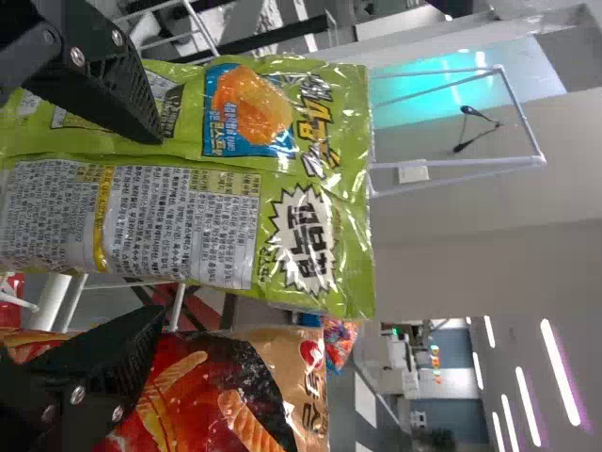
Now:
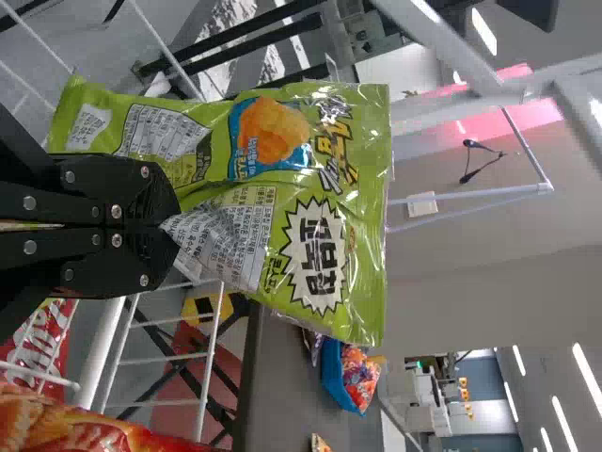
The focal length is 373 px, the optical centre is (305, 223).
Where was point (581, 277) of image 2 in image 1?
[562, 252]
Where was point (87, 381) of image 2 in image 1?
[48, 305]
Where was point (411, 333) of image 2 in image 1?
[391, 299]
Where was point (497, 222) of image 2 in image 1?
[486, 193]
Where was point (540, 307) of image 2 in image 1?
[518, 280]
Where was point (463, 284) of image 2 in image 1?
[446, 253]
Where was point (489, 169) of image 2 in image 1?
[484, 139]
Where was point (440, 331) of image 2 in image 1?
[420, 298]
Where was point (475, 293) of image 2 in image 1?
[457, 262]
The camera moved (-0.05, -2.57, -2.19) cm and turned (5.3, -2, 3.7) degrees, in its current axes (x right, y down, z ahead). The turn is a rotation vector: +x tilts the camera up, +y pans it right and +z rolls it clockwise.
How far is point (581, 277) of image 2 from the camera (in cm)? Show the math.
In image 1: (562, 252)
Lens distortion: small
Corrected for the turn = (562, 252) rotated by (-5.3, 2, -3.7) degrees = (587, 270)
Disparity in y = 270 - 277 = -7 px, too small to triangulate
Depth by eye ~ 131.8 cm
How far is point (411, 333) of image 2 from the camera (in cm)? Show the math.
In image 1: (391, 299)
Lens distortion: small
Corrected for the turn = (391, 299) rotated by (-5.3, 2, -3.7) degrees = (413, 330)
Disparity in y = 330 - 333 = -3 px, too small to triangulate
Depth by eye ~ 171.3 cm
